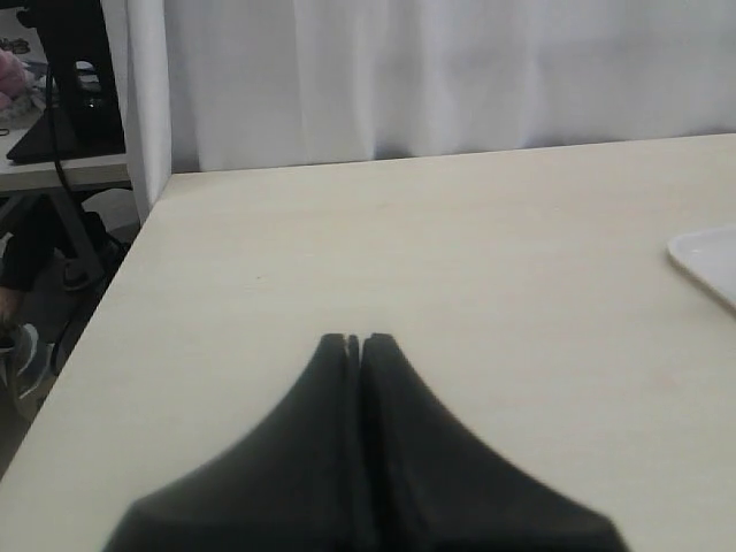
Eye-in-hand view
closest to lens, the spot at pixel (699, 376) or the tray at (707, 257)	the spot at pixel (699, 376)
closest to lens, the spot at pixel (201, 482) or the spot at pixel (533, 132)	the spot at pixel (201, 482)
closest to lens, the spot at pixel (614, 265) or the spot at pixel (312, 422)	the spot at pixel (312, 422)
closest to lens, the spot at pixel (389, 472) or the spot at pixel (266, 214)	the spot at pixel (389, 472)
